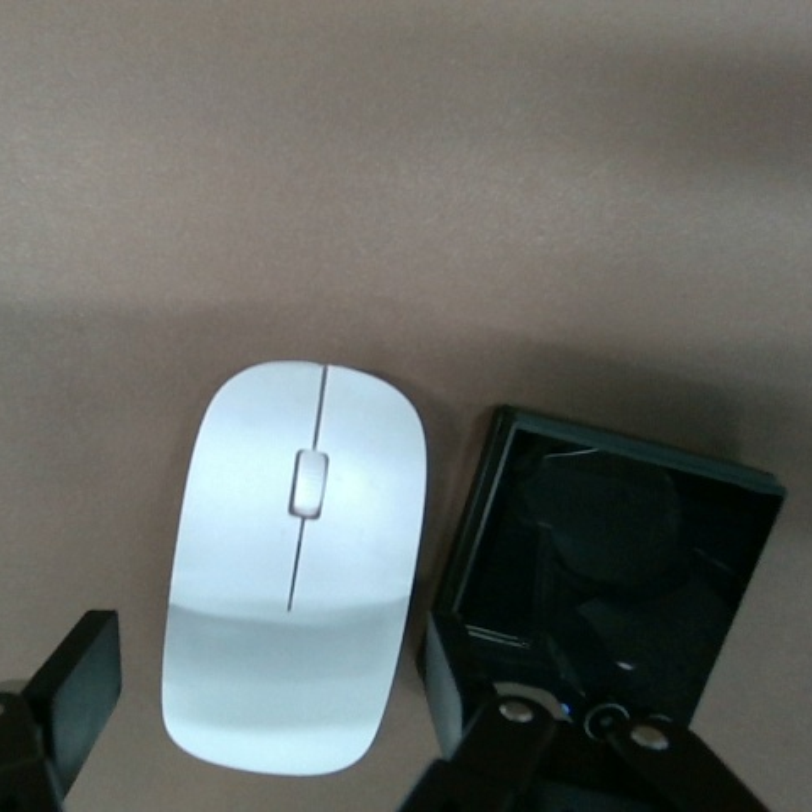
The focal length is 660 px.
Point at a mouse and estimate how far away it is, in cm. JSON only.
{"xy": [301, 511], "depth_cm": 14.7}
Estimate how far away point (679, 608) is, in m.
0.163
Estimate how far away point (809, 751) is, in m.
0.188
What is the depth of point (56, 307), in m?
0.162
